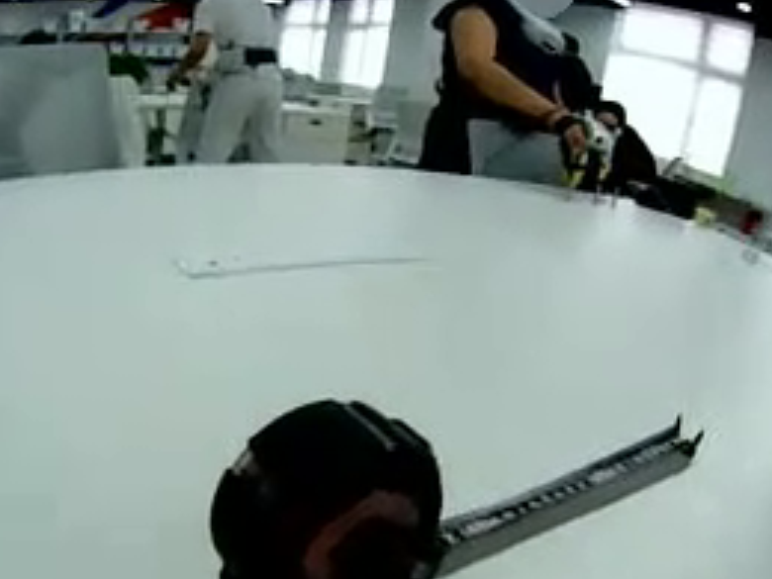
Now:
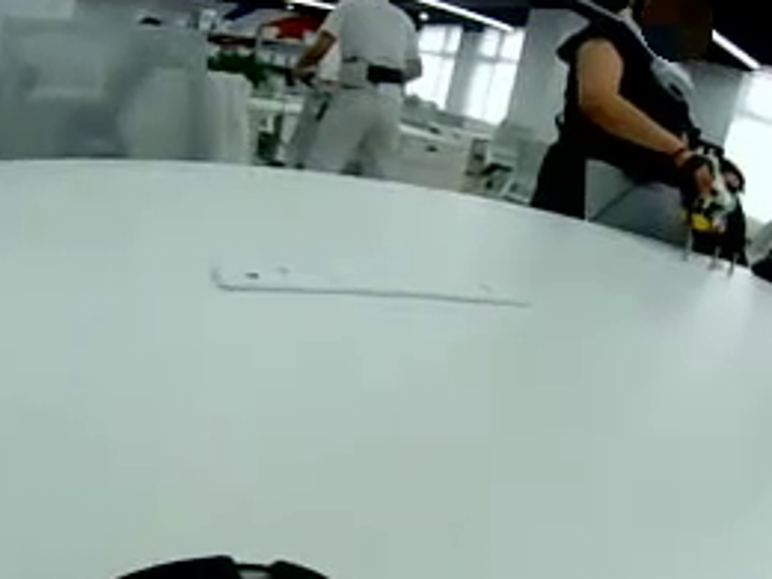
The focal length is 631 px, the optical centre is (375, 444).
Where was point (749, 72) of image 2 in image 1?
[621, 10]
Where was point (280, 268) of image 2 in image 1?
[228, 253]
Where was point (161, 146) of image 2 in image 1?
[70, 157]
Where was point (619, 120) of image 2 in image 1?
[496, 86]
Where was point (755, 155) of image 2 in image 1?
[633, 88]
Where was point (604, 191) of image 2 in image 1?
[487, 145]
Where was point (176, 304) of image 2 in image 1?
[157, 291]
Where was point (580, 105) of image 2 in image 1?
[458, 72]
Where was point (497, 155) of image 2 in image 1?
[377, 119]
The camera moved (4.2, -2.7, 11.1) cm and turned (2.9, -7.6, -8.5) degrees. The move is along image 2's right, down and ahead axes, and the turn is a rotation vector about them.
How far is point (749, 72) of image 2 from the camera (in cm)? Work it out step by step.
Same point in image 1: (621, 10)
Lens distortion: too large to triangulate
Depth by eye ≈ 474.9 cm
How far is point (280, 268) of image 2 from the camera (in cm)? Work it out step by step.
Same point in image 1: (228, 253)
Lens distortion: too large to triangulate
Depth by eye ≈ 53.0 cm
